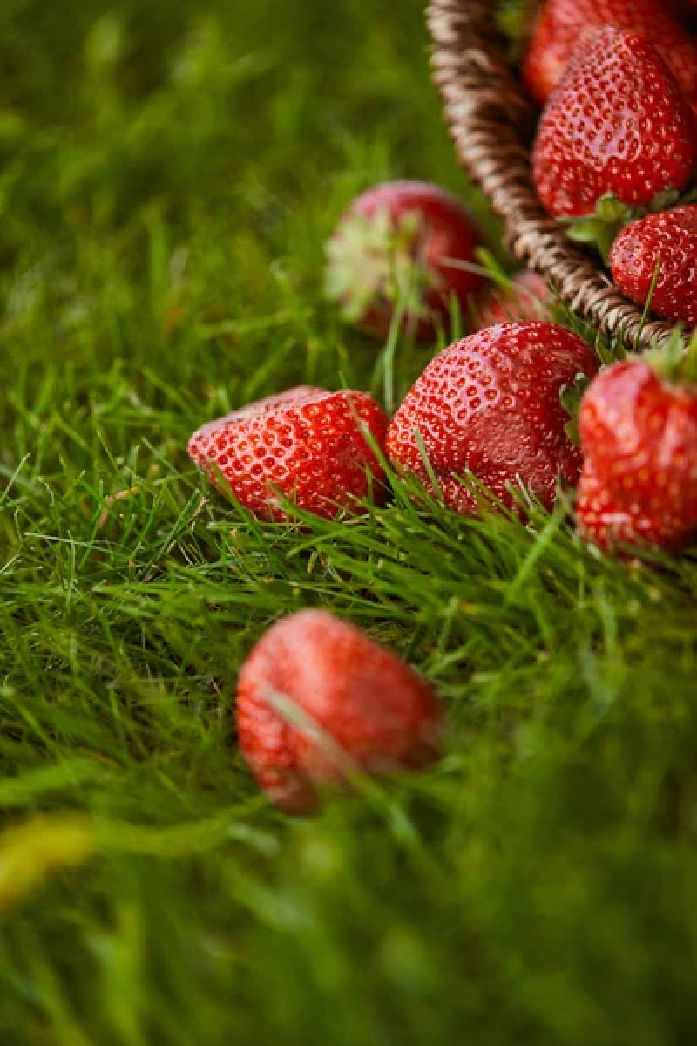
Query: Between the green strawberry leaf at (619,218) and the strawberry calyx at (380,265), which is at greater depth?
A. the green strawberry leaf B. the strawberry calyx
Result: B
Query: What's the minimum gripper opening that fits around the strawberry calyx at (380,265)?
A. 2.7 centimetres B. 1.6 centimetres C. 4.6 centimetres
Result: A
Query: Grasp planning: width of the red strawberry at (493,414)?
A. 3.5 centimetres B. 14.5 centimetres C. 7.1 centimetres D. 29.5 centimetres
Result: A
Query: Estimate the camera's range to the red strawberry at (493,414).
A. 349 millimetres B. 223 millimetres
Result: A
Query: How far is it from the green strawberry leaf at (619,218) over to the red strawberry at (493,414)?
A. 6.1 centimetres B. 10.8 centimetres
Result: A
